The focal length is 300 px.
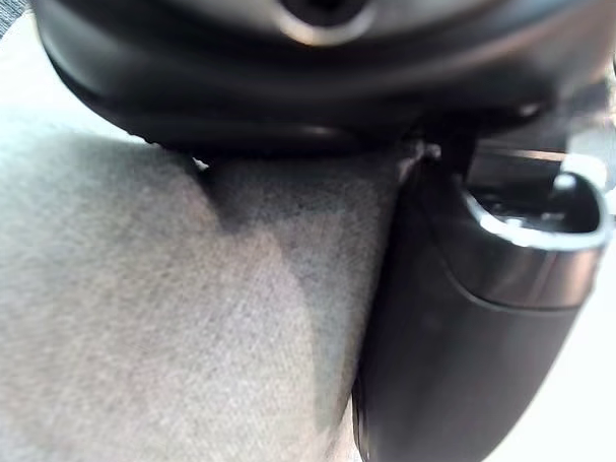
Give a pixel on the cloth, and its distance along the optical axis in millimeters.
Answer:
(140, 321), 57 millimeters

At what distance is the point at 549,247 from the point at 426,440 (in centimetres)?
5.1

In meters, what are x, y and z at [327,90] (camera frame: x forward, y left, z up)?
(0.049, -0.003, 0.022)

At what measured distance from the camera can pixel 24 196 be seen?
0.054 m

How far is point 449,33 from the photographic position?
4.1cm

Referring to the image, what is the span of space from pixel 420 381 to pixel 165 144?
7.1 centimetres

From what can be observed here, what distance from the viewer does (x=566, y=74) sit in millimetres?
46

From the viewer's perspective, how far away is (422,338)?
59 millimetres

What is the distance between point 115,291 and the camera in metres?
0.057

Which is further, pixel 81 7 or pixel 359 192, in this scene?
pixel 359 192

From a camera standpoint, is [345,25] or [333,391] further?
[333,391]

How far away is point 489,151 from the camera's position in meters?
0.053

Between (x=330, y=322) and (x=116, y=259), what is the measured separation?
42mm

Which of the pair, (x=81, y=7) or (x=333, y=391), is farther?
(x=333, y=391)

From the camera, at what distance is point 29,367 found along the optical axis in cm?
5.1

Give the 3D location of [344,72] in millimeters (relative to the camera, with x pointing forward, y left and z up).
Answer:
(47, -6, 24)

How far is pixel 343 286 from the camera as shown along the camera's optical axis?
62 millimetres
